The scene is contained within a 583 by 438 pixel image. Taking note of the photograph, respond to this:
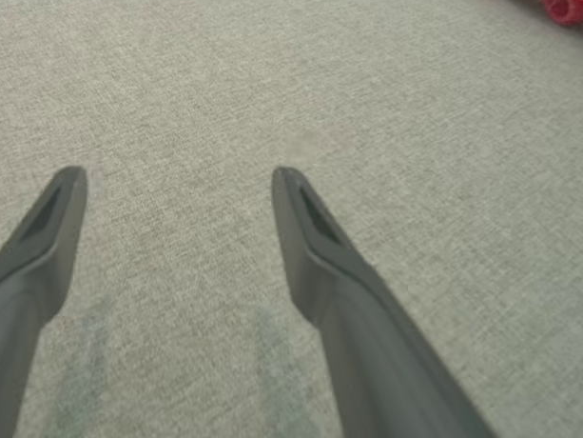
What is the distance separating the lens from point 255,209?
164mm

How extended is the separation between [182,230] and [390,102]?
12.2cm

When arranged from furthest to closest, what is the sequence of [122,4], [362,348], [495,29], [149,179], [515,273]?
1. [495,29]
2. [122,4]
3. [515,273]
4. [149,179]
5. [362,348]

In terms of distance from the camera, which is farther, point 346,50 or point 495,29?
point 495,29

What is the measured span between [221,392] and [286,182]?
6.0 cm

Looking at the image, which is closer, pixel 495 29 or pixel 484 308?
pixel 484 308

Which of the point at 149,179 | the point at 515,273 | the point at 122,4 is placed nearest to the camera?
the point at 149,179

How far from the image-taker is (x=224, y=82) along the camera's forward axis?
8.04 inches

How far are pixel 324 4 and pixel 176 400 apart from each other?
240 millimetres

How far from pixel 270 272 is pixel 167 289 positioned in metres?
0.033

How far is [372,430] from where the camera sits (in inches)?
2.73

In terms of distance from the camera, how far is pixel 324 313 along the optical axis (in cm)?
8.6

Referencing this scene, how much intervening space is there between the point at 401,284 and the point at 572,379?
0.054 m

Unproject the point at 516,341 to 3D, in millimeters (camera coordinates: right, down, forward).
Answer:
(66, 36, 166)

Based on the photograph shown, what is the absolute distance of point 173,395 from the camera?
122 millimetres

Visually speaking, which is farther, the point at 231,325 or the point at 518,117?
the point at 518,117

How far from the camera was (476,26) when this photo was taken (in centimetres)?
30.0

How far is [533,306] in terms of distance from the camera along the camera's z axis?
17.7 cm

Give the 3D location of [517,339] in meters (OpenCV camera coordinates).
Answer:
(0.066, 0.035, 0.167)

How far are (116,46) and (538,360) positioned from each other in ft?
0.664

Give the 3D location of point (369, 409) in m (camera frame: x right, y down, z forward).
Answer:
(0.010, 0.025, 0.071)

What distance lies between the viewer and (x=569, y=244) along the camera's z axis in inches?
7.83

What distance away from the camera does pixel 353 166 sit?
7.51 inches
